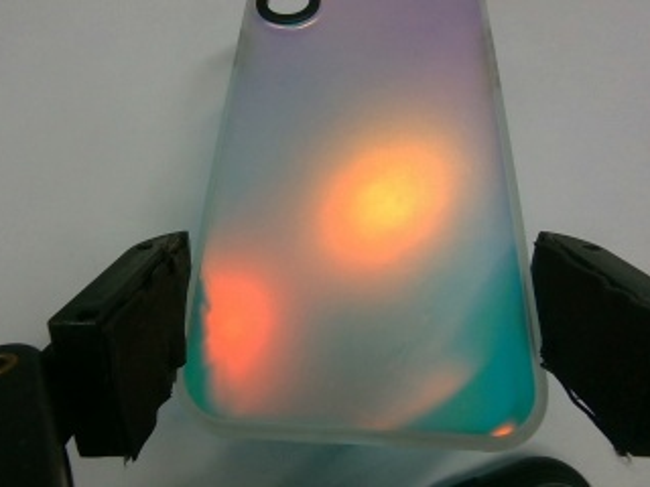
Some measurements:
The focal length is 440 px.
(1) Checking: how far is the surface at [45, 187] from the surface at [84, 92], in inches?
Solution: 1.8 inches.
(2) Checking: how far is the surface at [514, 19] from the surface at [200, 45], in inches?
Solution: 5.5 inches.
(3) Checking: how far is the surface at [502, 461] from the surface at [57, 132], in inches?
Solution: 7.5 inches.
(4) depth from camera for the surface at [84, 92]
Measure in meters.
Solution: 0.175 meters.
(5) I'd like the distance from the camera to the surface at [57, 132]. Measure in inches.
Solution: 6.6 inches.
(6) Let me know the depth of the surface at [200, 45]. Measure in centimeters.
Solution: 18.6 centimeters.
